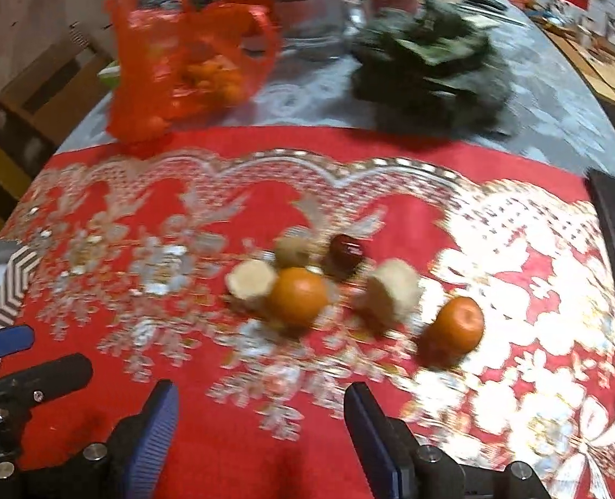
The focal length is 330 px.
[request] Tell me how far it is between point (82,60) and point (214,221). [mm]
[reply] 966
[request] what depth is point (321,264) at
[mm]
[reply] 217
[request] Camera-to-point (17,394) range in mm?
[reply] 86
